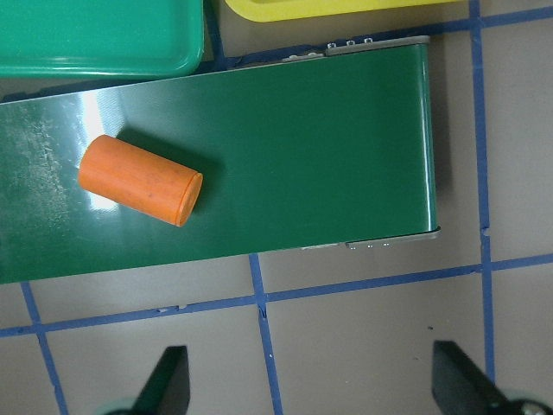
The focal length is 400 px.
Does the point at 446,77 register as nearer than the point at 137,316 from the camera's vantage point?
Yes

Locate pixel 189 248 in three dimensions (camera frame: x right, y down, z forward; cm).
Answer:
(-7.5, 3.5, 34.0)

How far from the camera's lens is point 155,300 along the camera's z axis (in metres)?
0.430

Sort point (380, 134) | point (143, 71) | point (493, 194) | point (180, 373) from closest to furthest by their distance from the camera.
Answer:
point (180, 373), point (380, 134), point (143, 71), point (493, 194)

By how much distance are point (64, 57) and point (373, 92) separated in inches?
11.20

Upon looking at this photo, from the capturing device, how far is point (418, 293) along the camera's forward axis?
42.5cm

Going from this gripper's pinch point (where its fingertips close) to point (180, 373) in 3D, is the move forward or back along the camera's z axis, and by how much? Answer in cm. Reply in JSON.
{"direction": "back", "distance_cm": 2.7}

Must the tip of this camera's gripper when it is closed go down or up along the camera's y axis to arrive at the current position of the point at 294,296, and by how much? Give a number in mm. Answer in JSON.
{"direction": "down", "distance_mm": 37}

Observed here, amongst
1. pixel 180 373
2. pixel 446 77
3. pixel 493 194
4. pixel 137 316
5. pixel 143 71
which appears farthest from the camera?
pixel 137 316

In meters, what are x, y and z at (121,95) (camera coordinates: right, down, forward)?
(-0.124, -0.089, 0.318)

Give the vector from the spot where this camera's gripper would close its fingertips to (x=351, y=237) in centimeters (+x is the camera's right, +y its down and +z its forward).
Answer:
(4.9, -3.3, 17.5)

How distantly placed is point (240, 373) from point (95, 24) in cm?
38.4

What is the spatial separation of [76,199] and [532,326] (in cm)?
47.4

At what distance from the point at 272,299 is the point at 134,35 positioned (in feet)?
0.958

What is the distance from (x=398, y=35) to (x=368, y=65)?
89 millimetres

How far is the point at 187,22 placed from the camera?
35.4 cm

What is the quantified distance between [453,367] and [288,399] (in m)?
0.370

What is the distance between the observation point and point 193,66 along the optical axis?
35.2cm

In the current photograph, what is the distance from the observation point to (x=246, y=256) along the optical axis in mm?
418

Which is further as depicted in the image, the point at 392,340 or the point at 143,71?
the point at 392,340

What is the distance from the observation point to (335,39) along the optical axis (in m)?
0.370

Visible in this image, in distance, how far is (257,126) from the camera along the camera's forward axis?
31.9cm

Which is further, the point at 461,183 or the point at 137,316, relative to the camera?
the point at 137,316

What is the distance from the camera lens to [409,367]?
17.49 inches

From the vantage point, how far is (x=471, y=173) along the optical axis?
39.6 cm

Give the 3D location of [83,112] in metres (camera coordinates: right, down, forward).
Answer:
(-0.156, -0.076, 0.321)

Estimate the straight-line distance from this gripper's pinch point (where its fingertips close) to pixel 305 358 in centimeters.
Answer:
30.4
